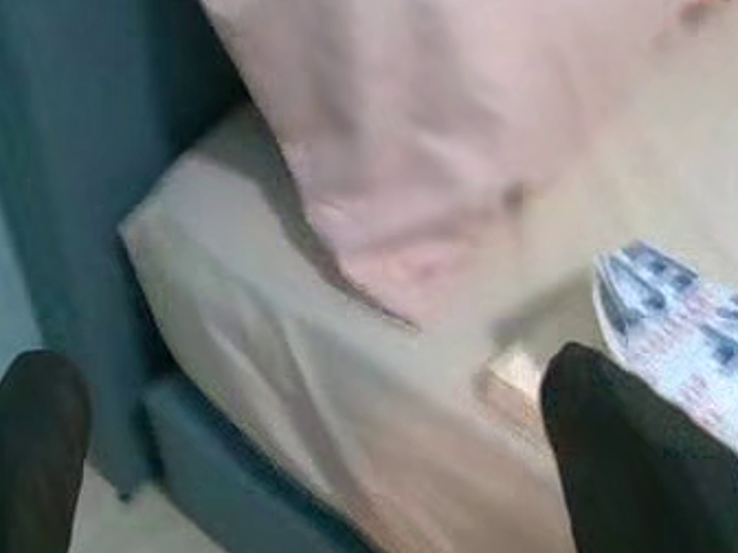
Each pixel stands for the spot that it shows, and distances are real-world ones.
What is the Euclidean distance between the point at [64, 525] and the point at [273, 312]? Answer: distance from the point at [64, 525] to the point at [273, 312] is roughly 44.9 centimeters
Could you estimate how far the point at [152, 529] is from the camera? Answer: The camera sees the point at [152, 529] at a depth of 86.3 centimeters.
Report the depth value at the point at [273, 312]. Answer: The distance from the camera to the point at [273, 312] is 53.7 centimeters.
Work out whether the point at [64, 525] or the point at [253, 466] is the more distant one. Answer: As for the point at [64, 525] and the point at [253, 466], the farther away is the point at [253, 466].
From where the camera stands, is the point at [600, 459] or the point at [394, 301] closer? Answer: Measured from the camera, the closer of the point at [600, 459] and the point at [394, 301] is the point at [600, 459].
